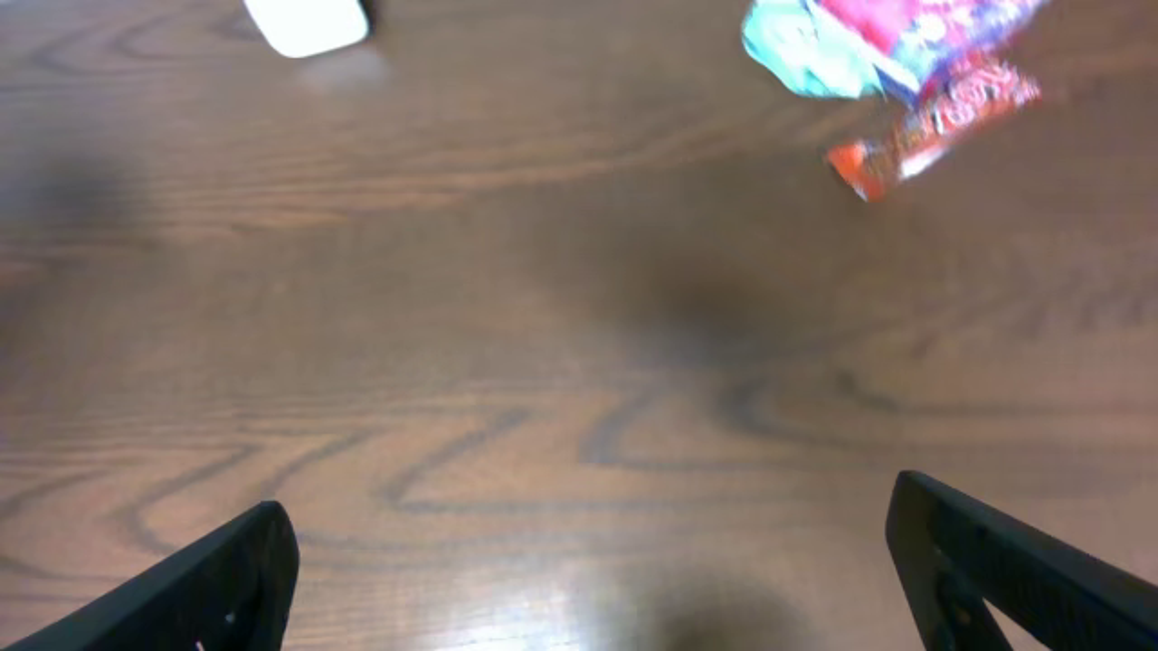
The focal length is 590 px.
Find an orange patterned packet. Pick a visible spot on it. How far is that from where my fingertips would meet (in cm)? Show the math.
Where the fingertips would meet: at (572, 538), depth ~ 9.5 cm
Orange patterned packet: at (990, 89), depth ~ 43.0 cm
Ahead = object depth - fingertip depth = 43.0 - 9.5 = 33.5 cm
Right of the fingertips ~ 30.9 cm
Down from the fingertips ~ -20.7 cm
Distance = sqrt(ahead**2 + right**2 + down**2) = sqrt(33.5**2 + 30.9**2 + (-20.7)**2) = 50.1 cm
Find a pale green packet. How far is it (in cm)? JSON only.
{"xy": [798, 42], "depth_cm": 44.8}
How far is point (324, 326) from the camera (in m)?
0.446
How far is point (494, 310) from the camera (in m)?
0.435
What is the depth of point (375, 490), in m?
0.397
